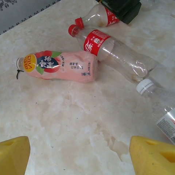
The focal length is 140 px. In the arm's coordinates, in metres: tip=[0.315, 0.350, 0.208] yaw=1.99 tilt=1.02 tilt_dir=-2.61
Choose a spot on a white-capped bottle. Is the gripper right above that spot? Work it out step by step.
White-capped bottle: pixel (173, 109)
Where the gripper would land: (97, 165)
Error right in the image ≈ 0.126 m
Error up in the image ≈ 0.070 m
Image right, in the arm's axes = (cos(yaw), sin(yaw)) = (cos(1.99), sin(1.99)) = (-0.407, 0.913)
Image up, in the arm's axes = (-sin(yaw), cos(yaw)) = (-0.913, -0.407)
Move = error right × image right + error up × image up = 0.126 × (-0.407, 0.913) + 0.070 × (-0.913, -0.407) = (-0.115, 0.087) m
New position = tip + move = (0.315, 0.350) + (-0.115, 0.087) = (0.200, 0.437) m
Length of the move = √((-0.115)² + 0.087²) = 0.144 m
Lined up (within 0.02 m)? 0.144 ≥ 0.02, so no
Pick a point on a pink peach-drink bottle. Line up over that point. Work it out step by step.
Pink peach-drink bottle: pixel (64, 65)
Where the gripper would land: (97, 165)
Error right in the image ≈ -0.054 m
Error up in the image ≈ 0.185 m
Image right, in the arm's axes = (cos(yaw), sin(yaw)) = (cos(1.99), sin(1.99)) = (-0.407, 0.913)
Image up, in the arm's axes = (-sin(yaw), cos(yaw)) = (-0.913, -0.407)
Move = error right × image right + error up × image up = -0.054 × (-0.407, 0.913) + 0.185 × (-0.913, -0.407) = (-0.147, -0.125) m
New position = tip + move = (0.315, 0.350) + (-0.147, -0.125) = (0.168, 0.225) m
Length of the move = √((-0.147)² + (-0.125)²) = 0.193 m
Lined up before the move (within 0.02 m)? 0.193 ≥ 0.02, so no
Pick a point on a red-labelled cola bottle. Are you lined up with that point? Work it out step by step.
Red-labelled cola bottle: pixel (115, 54)
Where the gripper would land: (97, 165)
Error right in the image ≈ 0.056 m
Error up in the image ≈ 0.212 m
Image right, in the arm's axes = (cos(yaw), sin(yaw)) = (cos(1.99), sin(1.99)) = (-0.407, 0.913)
Image up, in the arm's axes = (-sin(yaw), cos(yaw)) = (-0.913, -0.407)
Move = error right × image right + error up × image up = 0.056 × (-0.407, 0.913) + 0.212 × (-0.913, -0.407) = (-0.216, -0.035) m
New position = tip + move = (0.315, 0.350) + (-0.216, -0.035) = (0.099, 0.315) m
Length of the move = √((-0.216)² + (-0.035)²) = 0.219 m
Lined up (within 0.02 m)? 0.219 ≥ 0.02, so no
